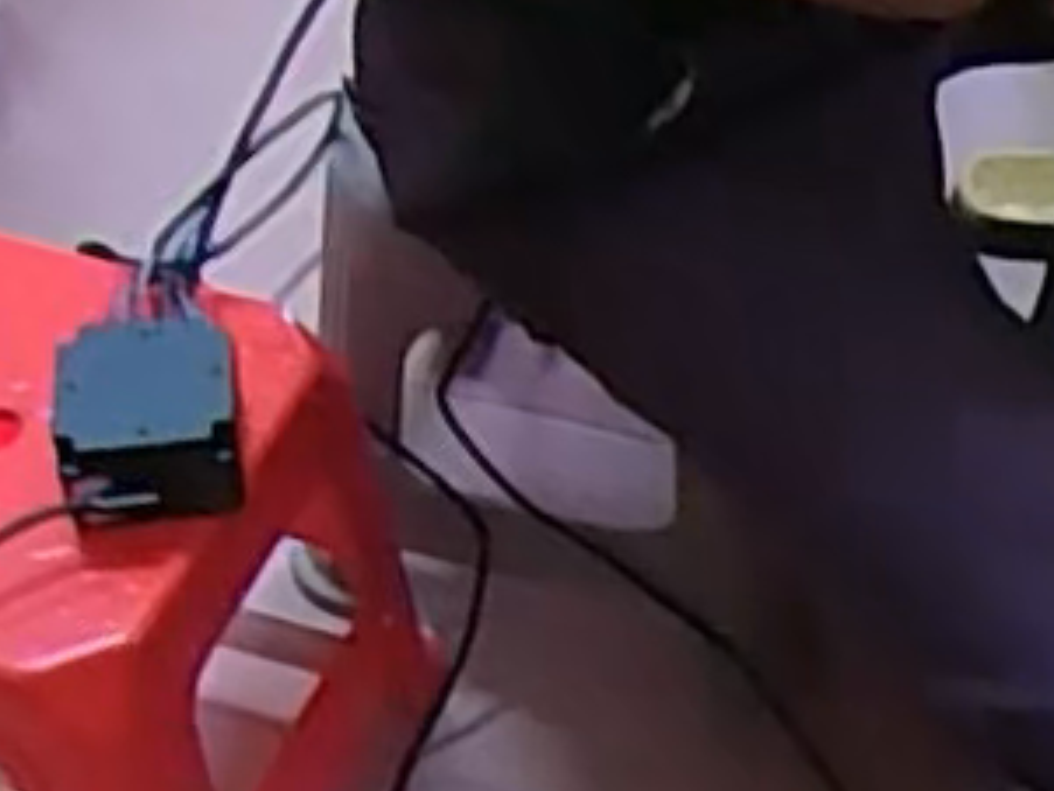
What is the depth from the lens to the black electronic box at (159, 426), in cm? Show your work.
Edges: (149, 316), (149, 518)
Physical span parallel to the image plane ≈ 8.5 cm
Apparent span = 518 - 316 = 202 px
Focal length ≈ 2110 px
Depth = focal length × physical span / apparent span = 2110 × 8.5 / 202 = 88.8 cm
